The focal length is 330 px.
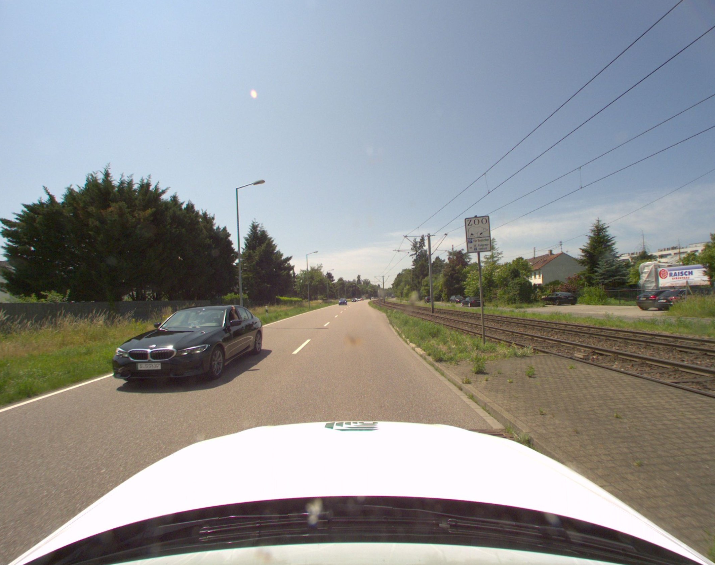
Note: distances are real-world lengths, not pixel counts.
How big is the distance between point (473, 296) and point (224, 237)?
112ft

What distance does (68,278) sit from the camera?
72.8 feet

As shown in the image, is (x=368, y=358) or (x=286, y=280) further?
(x=286, y=280)

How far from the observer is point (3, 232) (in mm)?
21298

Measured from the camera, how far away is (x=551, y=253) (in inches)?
3064

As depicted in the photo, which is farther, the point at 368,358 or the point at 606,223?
the point at 606,223

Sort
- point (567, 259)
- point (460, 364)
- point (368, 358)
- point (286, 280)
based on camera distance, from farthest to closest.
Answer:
point (567, 259), point (286, 280), point (368, 358), point (460, 364)

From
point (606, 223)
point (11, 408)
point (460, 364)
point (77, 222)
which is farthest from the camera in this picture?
point (606, 223)

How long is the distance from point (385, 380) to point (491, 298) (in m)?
41.2

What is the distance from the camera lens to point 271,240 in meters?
56.3

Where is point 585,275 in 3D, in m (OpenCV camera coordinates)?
(26.31, -0.65, 38.76)

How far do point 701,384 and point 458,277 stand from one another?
61028 mm

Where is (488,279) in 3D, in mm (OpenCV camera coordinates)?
(17945, -356, 45502)

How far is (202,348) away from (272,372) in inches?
60.6

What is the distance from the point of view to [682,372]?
255 inches

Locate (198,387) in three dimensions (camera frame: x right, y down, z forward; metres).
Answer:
(-2.91, 1.90, 5.78)

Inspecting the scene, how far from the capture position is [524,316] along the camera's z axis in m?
20.8

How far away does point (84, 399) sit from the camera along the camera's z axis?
521 cm

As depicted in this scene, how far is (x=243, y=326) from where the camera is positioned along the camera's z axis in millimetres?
8169

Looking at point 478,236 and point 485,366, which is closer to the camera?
point 485,366

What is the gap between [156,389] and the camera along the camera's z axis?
571cm

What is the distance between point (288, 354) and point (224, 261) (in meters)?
28.3

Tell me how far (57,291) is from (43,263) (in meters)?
2.75
